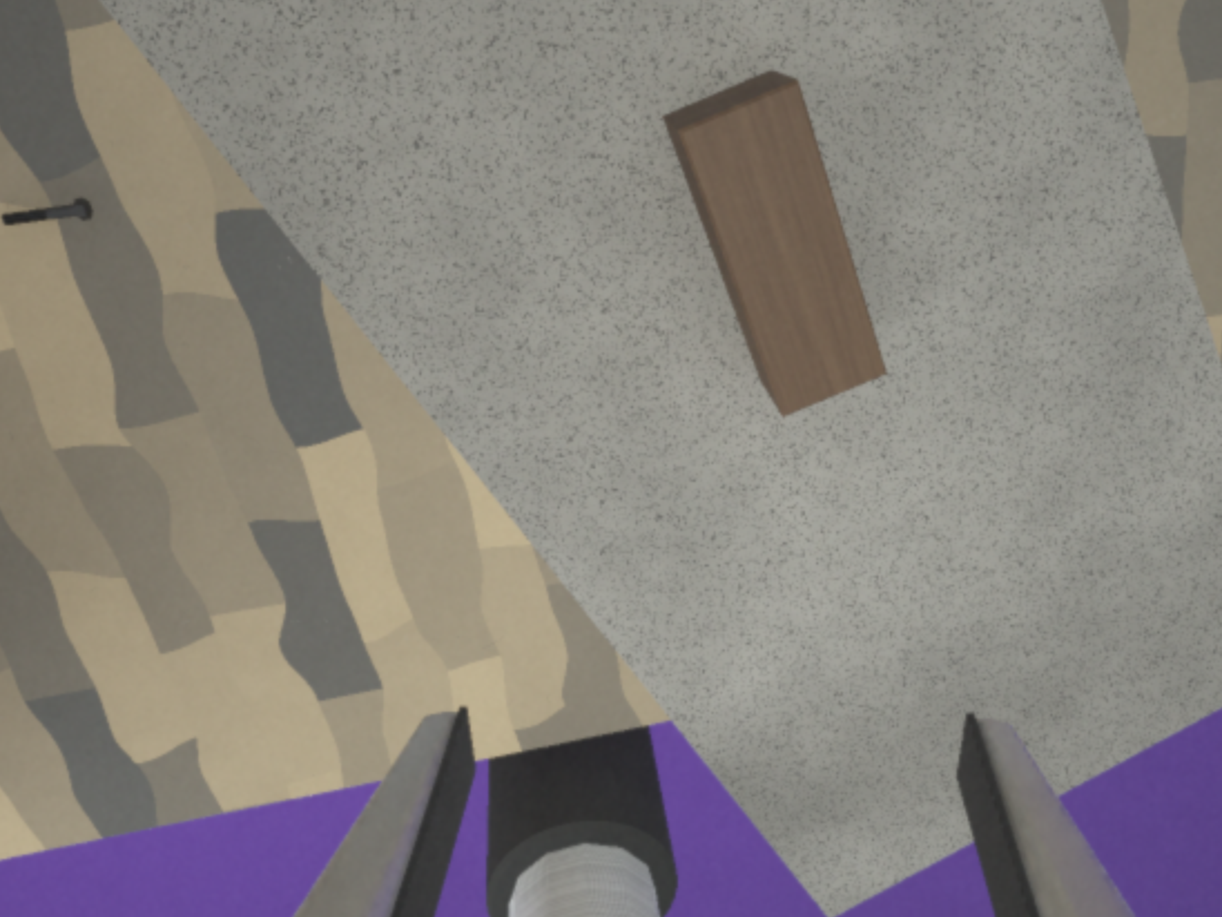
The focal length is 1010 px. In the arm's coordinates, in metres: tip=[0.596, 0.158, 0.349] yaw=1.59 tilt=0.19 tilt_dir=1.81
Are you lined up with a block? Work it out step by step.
Block: at (777, 239)
Spot straight below the gripper: (573, 221)
Gap right in the picture ≈ 0.064 m
Gap up in the picture ≈ -0.001 m
Picture right, in the arm's axes = (cos(yaw), sin(yaw)) = (cos(1.59), sin(1.59)) = (-0.019, 1.000)
Picture up, in the arm's axes = (-sin(yaw), cos(yaw)) = (-1.000, -0.019)
Move = gap right × picture right + gap up × picture up = 0.064 × (-0.019, 1.000) + (-0.001) × (-1.000, -0.019) = (0.000, 0.064) m
New position = tip + move = (0.596, 0.158) + (0.000, 0.064) = (0.596, 0.222) m
Length of the move = √(0.000² + 0.064²) = 0.064 m
Lined up (within 0.02 m)? 0.064 ≥ 0.02, so no
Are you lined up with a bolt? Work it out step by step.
Bolt: at (50, 213)
Spot straight below the gripper: (573, 221)
Gap right in the picture ≈ -0.169 m
Gap up in the picture ≈ 0.011 m
Picture right, in the arm's axes = (cos(yaw), sin(yaw)) = (cos(1.59), sin(1.59)) = (-0.019, 1.000)
Picture up, in the arm's axes = (-sin(yaw), cos(yaw)) = (-1.000, -0.019)
Move = gap right × picture right + gap up × picture up = -0.169 × (-0.019, 1.000) + 0.011 × (-1.000, -0.019) = (-0.008, -0.169) m
New position = tip + move = (0.596, 0.158) + (-0.008, -0.169) = (0.588, -0.011) m
Length of the move = √((-0.008)² + (-0.169)²) = 0.169 m
Lined up (within 0.02 m)? 0.169 ≥ 0.02, so no
